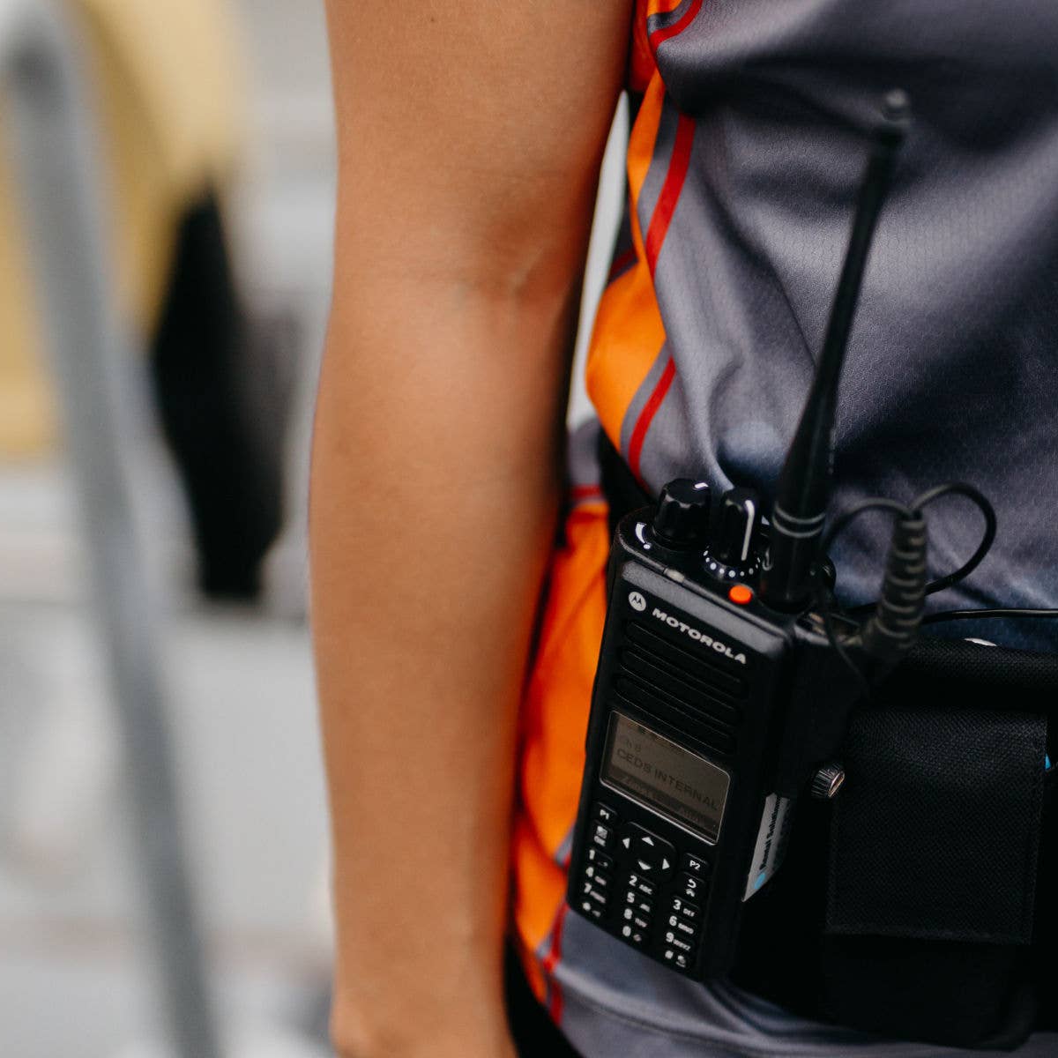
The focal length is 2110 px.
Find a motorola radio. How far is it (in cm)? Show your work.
Pixel: (730, 670)
Edges: (645, 952), (906, 99)
Size in pixels = √((906 − 645)² + (952 − 99)²) = 892 px
Real size ≈ 29.4 cm
Distance from the camera = focal length × real size ÷ size in pixels = 2110 × 29.4 ÷ 892 = 69.5 cm
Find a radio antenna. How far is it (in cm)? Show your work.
Pixel: (824, 390)
Edges: (782, 610), (896, 89)
Size in pixels = √((896 − 782)² + (610 − 89)²) = 533 px
Real size ≈ 16.5 cm
Distance from the camera = focal length × real size ÷ size in pixels = 2110 × 16.5 ÷ 533 = 65.3 cm
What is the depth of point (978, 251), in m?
0.678
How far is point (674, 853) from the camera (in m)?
0.732
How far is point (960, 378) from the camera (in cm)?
70.1
